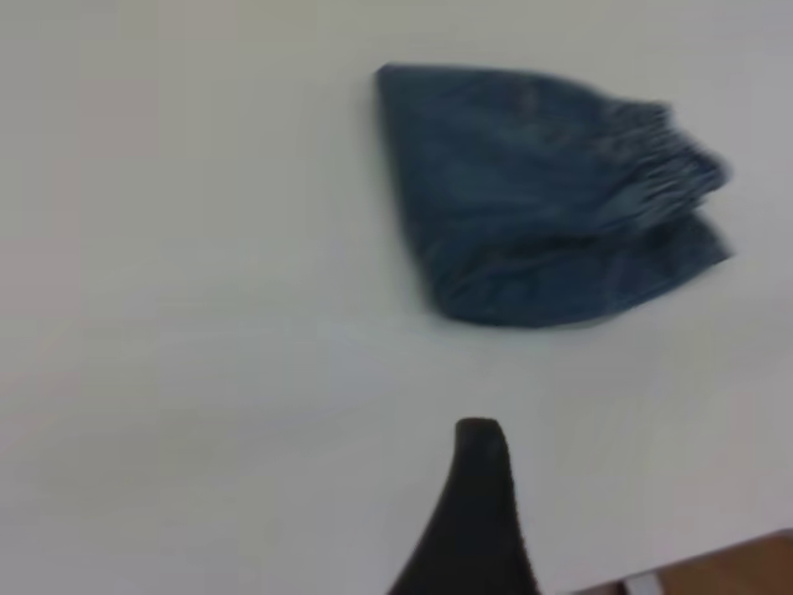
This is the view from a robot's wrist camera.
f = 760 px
Locate the pants and estimate the distance from the camera (centimeters). (544, 200), 59 cm
